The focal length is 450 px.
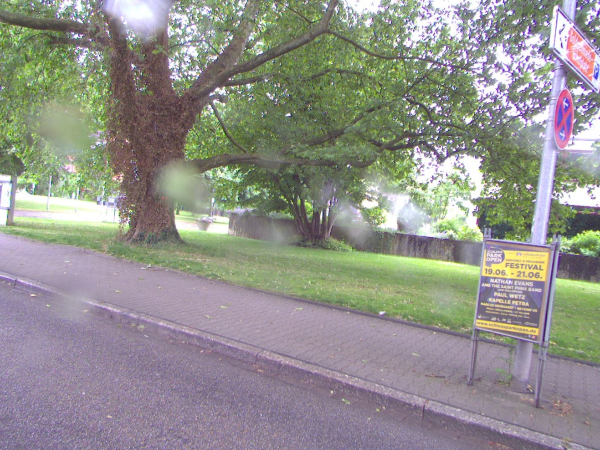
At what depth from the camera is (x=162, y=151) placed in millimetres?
13304

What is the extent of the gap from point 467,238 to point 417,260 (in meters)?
3.63

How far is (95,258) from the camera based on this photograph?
11.2m

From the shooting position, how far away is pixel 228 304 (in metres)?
7.56

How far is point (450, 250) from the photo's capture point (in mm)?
25023

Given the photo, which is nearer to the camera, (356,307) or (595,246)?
(356,307)

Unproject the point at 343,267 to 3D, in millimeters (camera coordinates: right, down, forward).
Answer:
(1458, 1393, 15216)

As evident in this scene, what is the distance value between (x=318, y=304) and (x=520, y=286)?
13.8ft

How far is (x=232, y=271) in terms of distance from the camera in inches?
409

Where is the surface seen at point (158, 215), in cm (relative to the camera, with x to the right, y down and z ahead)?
(-422, -26, 1338)

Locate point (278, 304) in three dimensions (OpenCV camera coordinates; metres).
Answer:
(-0.38, 1.37, 7.98)

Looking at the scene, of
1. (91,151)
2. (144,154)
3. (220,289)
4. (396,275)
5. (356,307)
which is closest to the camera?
(356,307)

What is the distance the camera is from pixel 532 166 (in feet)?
47.8

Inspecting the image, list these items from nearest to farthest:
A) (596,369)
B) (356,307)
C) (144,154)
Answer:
(596,369)
(356,307)
(144,154)

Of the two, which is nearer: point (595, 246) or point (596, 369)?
point (596, 369)

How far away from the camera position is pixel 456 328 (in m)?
7.19

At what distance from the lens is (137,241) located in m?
13.4

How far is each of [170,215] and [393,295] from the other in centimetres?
754

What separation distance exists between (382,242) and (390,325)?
19593 mm

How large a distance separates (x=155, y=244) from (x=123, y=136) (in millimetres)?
3090

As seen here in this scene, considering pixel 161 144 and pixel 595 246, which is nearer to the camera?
pixel 161 144

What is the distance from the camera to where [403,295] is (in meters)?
9.53

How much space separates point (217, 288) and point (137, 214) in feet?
18.8
